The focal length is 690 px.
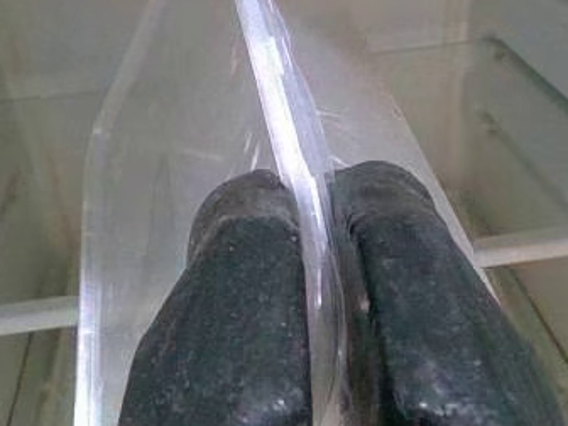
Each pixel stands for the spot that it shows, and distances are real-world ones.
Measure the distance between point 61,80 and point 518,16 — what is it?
0.318 meters

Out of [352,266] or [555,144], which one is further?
[555,144]

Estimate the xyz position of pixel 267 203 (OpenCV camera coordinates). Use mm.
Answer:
(-2, -1, 79)

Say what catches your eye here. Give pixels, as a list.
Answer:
- thin clear panel (225, 93)

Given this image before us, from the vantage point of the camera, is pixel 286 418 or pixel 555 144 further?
pixel 555 144

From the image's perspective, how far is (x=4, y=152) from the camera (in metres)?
0.462

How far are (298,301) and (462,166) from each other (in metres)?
0.519

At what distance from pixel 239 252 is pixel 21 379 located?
44.3 cm

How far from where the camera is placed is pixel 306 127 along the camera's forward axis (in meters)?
0.095

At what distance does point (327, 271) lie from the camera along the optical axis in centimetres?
7.9

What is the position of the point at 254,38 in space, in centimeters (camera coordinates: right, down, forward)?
(-0.5, -2.8, 10.6)

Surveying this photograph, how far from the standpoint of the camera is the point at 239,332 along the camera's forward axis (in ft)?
0.203

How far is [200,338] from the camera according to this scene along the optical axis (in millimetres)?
62

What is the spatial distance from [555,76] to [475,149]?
13.0 centimetres

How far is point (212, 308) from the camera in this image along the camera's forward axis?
64 millimetres

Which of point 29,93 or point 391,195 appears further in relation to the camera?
point 29,93

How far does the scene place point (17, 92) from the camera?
1.568 ft

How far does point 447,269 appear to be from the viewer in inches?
2.70
